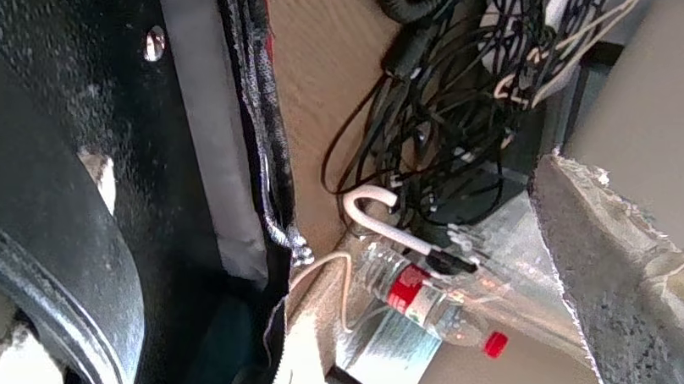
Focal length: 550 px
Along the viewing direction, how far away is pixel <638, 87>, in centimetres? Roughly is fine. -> 81 centimetres.
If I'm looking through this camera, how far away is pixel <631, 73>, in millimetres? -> 828 millimetres.
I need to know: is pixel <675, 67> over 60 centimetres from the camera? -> Yep.
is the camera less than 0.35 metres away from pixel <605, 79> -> Nope.
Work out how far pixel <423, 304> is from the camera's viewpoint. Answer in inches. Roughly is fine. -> 26 inches.
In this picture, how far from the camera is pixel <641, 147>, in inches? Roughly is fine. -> 30 inches.
